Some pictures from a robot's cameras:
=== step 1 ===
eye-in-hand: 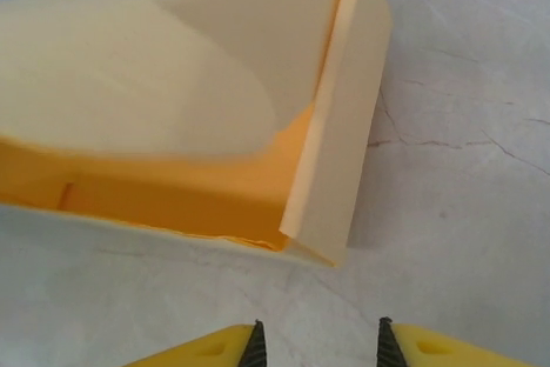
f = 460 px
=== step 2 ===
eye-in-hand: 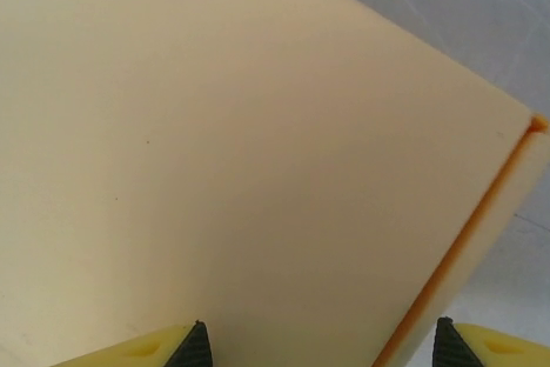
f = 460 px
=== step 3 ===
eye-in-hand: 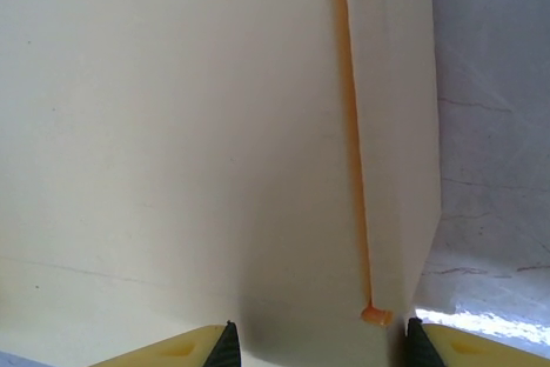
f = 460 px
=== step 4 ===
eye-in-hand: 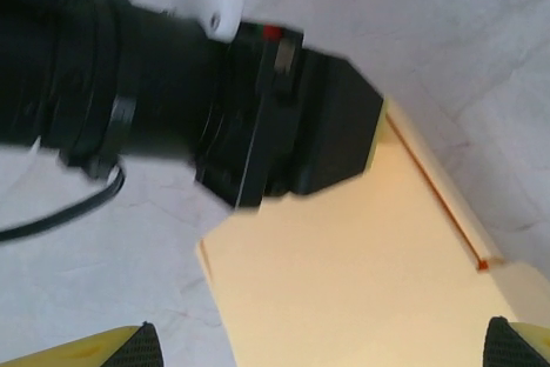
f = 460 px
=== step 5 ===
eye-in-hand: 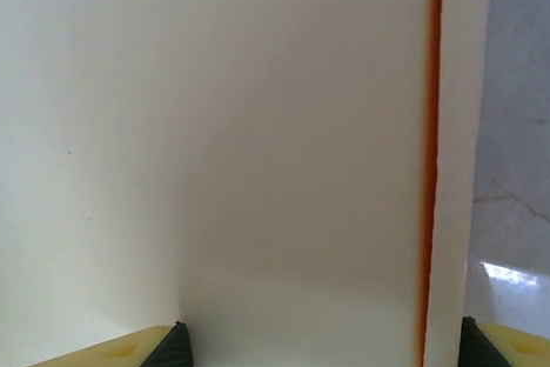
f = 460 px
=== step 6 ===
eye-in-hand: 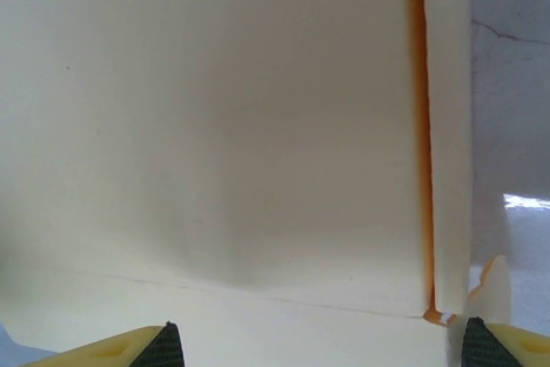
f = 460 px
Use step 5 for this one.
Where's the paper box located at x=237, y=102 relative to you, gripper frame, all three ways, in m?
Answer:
left by 0.014 / up by 0.049 / forward by 0.006
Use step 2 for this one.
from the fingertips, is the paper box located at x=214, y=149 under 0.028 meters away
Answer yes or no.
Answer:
no
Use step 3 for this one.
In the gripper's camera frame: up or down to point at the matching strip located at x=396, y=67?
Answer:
up
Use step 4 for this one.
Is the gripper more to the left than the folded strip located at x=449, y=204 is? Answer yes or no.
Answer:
yes
